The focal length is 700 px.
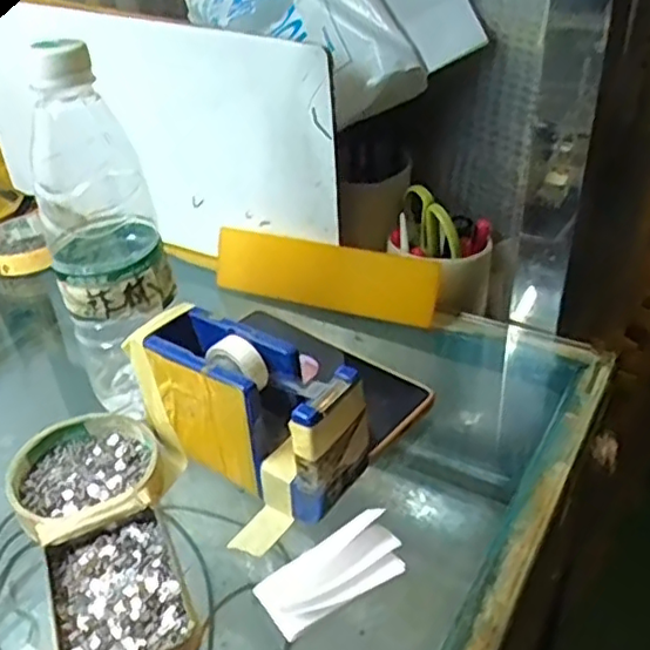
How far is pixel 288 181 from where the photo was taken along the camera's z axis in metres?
0.540

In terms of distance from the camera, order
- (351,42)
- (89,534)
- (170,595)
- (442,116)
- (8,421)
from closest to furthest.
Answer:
(170,595), (89,534), (351,42), (442,116), (8,421)

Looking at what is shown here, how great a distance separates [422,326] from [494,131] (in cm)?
16.6

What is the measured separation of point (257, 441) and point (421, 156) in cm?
36.2

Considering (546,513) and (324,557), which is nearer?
(324,557)

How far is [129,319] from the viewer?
410 mm

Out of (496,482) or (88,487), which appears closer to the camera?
(88,487)

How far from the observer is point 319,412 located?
0.334m

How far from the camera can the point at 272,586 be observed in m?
0.341

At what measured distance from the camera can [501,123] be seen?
539mm

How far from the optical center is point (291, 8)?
0.522m

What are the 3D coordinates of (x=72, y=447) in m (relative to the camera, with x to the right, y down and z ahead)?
(-0.154, 0.074, 0.423)

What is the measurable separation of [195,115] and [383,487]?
35.4 centimetres

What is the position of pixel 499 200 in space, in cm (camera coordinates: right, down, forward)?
(14.3, -10.3, 57.2)

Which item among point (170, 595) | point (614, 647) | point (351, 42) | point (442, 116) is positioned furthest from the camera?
point (614, 647)

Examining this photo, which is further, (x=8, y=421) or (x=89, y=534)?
(x=8, y=421)

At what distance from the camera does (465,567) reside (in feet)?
1.818

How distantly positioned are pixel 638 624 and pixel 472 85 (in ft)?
3.225

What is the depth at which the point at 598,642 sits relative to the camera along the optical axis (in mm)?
1092

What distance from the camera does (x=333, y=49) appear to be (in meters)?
0.511

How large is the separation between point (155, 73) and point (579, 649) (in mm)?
1035

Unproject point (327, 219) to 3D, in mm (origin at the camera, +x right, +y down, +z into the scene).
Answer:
(2, -81, 538)

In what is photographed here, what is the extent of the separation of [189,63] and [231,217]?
129mm
